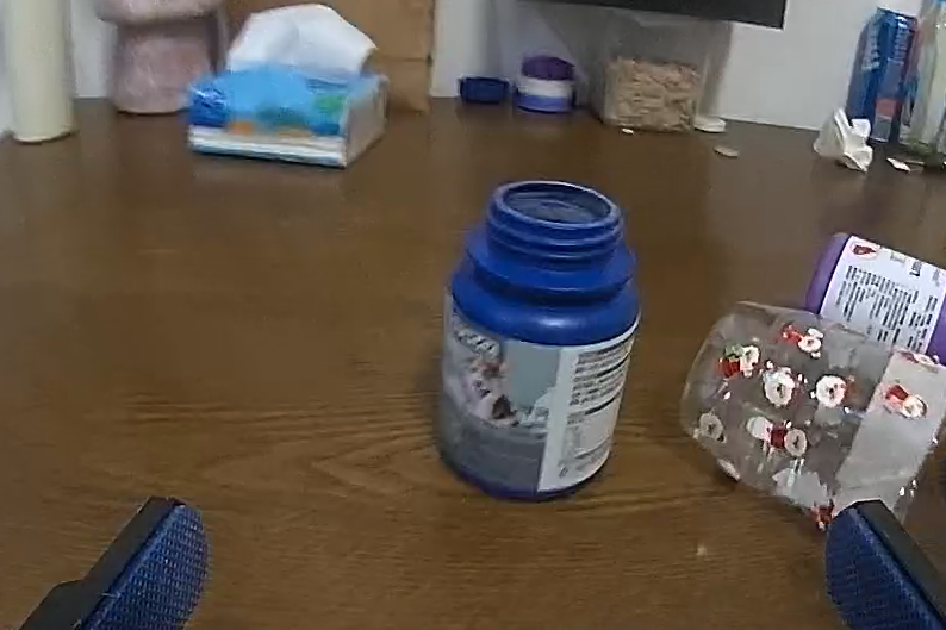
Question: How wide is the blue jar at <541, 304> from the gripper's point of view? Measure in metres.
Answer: 0.058 m.

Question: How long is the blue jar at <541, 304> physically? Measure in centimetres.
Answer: 10.6 cm.

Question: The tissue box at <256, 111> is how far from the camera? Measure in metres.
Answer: 0.509 m.

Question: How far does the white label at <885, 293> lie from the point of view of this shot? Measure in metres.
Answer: 0.305 m.

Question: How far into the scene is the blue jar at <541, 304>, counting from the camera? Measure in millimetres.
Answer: 219 mm.

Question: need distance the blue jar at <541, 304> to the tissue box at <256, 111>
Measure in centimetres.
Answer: 37.6 cm.

